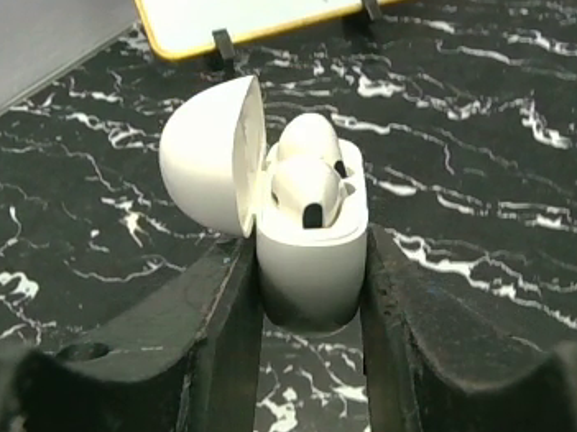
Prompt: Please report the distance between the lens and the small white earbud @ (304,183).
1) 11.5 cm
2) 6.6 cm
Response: 1

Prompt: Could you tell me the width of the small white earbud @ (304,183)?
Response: 1.3 cm

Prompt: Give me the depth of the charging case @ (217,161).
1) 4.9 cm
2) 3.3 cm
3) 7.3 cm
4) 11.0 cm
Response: 4

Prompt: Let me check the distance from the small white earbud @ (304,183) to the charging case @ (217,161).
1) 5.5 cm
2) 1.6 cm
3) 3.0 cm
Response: 2

